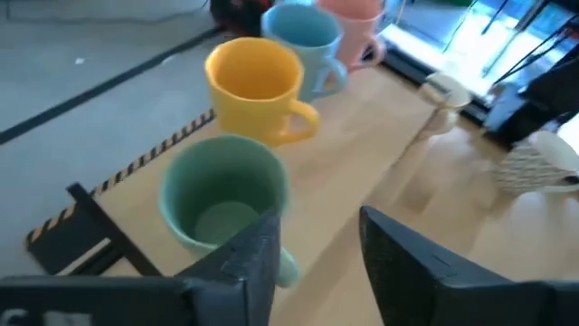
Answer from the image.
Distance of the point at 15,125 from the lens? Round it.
1.4 meters
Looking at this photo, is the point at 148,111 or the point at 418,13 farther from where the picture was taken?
the point at 418,13
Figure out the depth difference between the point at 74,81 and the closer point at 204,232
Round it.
1.4 meters
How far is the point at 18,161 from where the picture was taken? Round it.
1.3 meters
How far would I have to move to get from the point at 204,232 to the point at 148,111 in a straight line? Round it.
1.5 meters
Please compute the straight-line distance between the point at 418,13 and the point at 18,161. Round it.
3.2 meters
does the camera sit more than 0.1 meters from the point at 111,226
yep
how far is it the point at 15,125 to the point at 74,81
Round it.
0.4 meters
